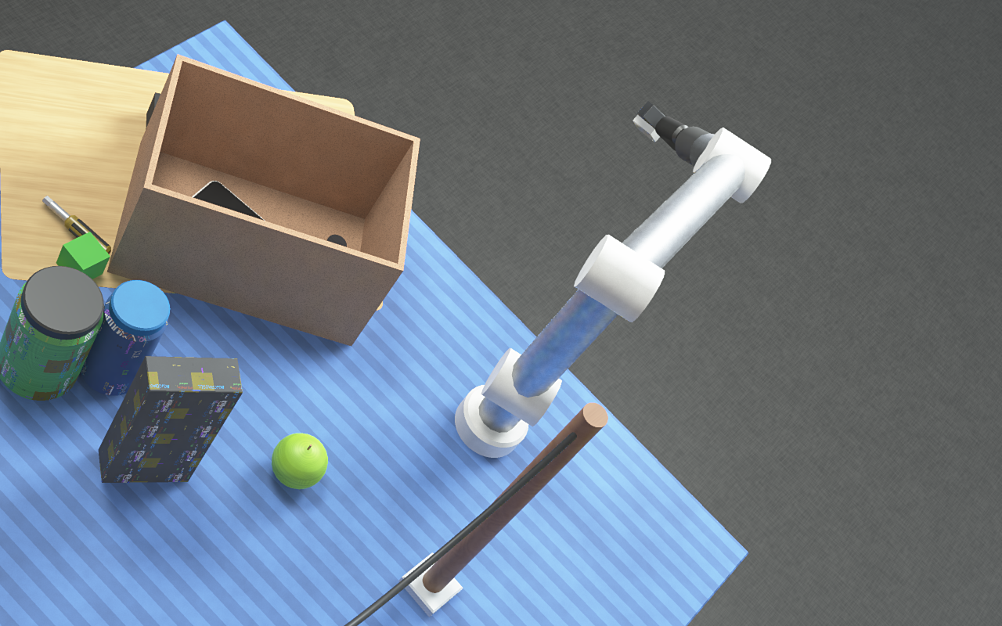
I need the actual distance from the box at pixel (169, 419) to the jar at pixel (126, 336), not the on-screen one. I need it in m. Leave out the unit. 0.11
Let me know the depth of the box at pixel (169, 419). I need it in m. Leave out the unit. 1.66
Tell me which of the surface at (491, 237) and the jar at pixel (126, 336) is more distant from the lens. surface at (491, 237)
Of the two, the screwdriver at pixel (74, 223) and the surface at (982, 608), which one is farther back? surface at (982, 608)
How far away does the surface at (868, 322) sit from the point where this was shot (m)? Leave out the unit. 3.57
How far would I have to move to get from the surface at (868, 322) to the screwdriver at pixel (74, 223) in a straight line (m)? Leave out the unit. 2.11
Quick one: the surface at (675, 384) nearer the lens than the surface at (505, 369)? No.
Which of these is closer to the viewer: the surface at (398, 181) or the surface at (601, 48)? surface at (398, 181)
